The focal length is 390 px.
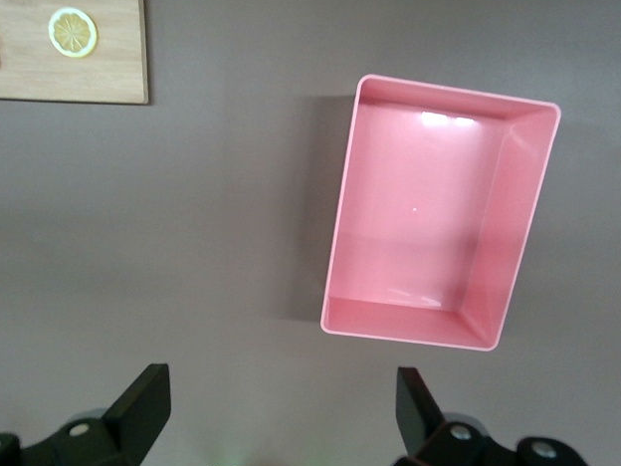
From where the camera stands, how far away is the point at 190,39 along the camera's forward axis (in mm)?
511

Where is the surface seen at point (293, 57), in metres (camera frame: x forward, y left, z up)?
(0.518, 0.024, 0.237)

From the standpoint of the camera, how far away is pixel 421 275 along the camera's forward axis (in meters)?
0.59

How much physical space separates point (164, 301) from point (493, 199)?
51.7cm

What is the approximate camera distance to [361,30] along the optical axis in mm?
511

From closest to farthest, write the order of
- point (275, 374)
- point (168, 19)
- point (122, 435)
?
point (122, 435)
point (168, 19)
point (275, 374)

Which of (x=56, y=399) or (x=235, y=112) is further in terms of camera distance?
(x=56, y=399)

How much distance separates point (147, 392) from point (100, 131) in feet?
1.68

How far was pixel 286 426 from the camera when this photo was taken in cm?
65.5

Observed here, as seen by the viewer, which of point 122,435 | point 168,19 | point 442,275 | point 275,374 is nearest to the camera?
point 122,435

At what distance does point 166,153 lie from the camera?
54.5 cm

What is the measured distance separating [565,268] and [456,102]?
0.32 meters

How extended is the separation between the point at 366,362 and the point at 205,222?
341 millimetres

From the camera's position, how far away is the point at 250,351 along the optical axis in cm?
62.1

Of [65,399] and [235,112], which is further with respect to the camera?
[65,399]

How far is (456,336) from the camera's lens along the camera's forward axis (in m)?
0.53

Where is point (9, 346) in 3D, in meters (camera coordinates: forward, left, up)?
(0.611, 0.481, -0.180)

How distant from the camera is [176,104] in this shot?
0.53 meters

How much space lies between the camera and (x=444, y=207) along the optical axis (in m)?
0.57

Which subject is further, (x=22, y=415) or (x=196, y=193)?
(x=22, y=415)

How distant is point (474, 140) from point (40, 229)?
0.65 meters

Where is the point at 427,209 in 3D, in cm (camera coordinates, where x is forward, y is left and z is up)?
(56.8, -17.3, 3.5)

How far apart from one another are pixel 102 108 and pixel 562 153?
657 mm
